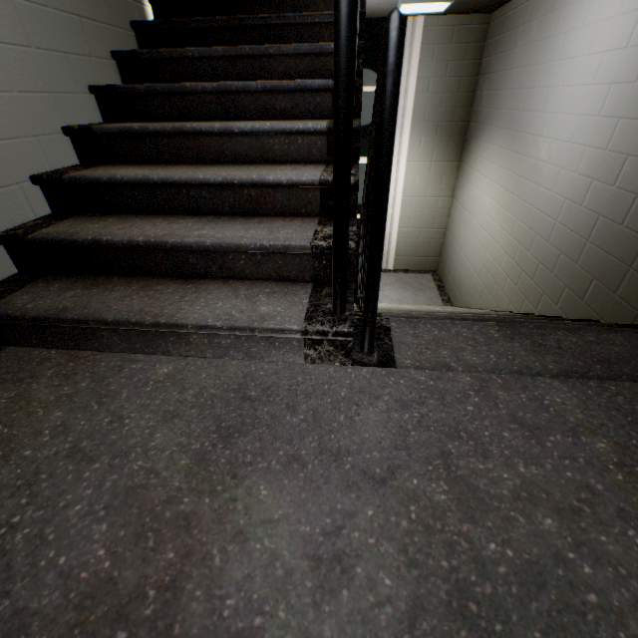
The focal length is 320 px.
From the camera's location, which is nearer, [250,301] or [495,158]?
[250,301]

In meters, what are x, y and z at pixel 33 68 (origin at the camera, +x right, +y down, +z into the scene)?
(-1.31, -1.15, 1.46)

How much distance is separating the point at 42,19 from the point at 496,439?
2.57 m

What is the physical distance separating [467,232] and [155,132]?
3.89m

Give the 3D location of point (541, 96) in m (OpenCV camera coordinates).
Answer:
(1.86, -1.86, 2.66)

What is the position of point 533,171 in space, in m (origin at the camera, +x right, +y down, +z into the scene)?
(1.84, -1.26, 2.73)

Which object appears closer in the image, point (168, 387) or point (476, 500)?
point (476, 500)

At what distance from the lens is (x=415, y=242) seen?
544 cm

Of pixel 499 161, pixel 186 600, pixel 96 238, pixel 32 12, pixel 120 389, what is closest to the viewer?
pixel 186 600

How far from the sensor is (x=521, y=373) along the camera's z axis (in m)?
1.10

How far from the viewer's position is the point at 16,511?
754mm

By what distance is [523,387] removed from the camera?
1.05 meters

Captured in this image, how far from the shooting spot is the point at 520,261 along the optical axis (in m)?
2.88

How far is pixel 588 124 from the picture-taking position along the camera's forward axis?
2107 mm

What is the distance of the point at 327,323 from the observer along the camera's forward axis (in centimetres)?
106

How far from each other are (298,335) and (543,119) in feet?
9.83

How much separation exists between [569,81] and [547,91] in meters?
0.29

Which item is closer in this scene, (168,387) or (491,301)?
(168,387)

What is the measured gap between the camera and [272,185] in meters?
1.38

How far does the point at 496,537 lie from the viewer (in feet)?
2.28

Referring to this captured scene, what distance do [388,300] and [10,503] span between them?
14.9 ft

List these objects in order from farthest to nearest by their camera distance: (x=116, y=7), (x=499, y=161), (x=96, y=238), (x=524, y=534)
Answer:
(x=499, y=161) → (x=116, y=7) → (x=96, y=238) → (x=524, y=534)

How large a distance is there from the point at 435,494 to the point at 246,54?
7.67 feet
